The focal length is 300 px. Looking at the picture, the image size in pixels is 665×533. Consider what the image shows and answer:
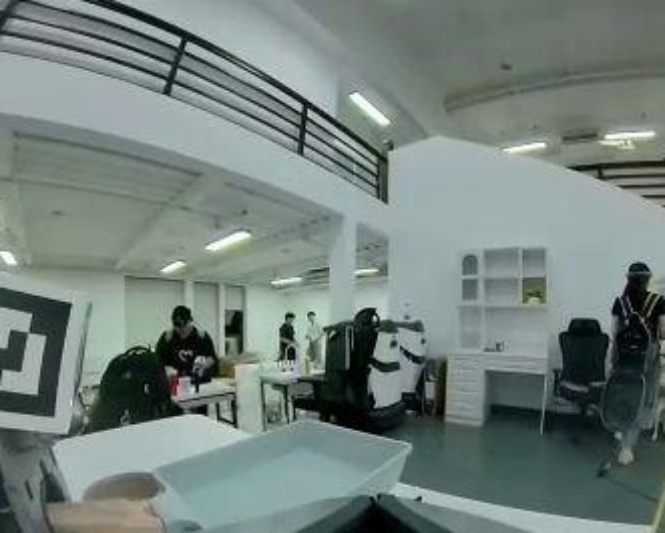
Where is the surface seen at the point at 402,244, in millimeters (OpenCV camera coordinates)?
(908, -308, 3952)

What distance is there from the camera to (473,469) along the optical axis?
1.63 meters

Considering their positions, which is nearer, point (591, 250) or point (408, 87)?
point (591, 250)

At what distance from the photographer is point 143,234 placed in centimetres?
454.9

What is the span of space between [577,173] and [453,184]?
4.765 ft

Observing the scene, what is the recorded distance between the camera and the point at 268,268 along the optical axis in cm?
641.7

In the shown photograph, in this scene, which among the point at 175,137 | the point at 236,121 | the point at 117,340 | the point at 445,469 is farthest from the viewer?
the point at 117,340

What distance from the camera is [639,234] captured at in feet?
7.23

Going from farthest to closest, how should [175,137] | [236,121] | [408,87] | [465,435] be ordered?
[408,87] → [236,121] → [175,137] → [465,435]

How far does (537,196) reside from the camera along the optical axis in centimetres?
293.6

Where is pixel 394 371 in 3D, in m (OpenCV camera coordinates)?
(0.602, 1.012, 2.784)

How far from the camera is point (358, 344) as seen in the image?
6.834ft

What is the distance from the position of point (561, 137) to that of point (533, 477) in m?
7.41

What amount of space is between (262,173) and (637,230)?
3832 mm

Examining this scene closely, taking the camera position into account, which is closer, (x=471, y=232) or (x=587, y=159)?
(x=471, y=232)

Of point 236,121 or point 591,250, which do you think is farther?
point 236,121

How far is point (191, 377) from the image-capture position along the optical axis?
237.1 centimetres

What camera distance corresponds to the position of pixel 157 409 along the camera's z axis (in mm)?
1174

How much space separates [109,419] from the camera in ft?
3.58

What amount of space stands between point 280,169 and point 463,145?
7.362 feet

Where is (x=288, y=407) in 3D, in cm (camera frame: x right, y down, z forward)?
(-48.3, 138.7, 282.7)

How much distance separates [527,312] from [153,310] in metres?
7.20

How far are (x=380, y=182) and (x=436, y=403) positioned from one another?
330.0cm
